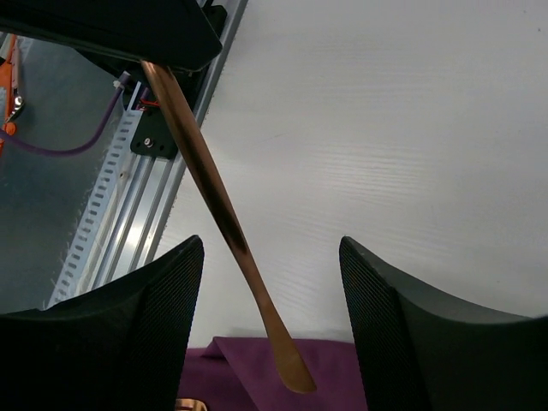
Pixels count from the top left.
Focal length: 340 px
Euclidean the surface at (113, 113)–the knife near (214, 197): 15.9 inches
depth at the surface at (203, 278): 12.4 inches
the surface at (463, 194) camera depth: 9.3 inches
more distant of the knife near (214, 197) / the surface at (133, 173): The surface at (133, 173)
the surface at (305, 383) z-depth: 6.0 inches
more distant of the surface at (113, 113) / the surface at (461, 208): The surface at (113, 113)
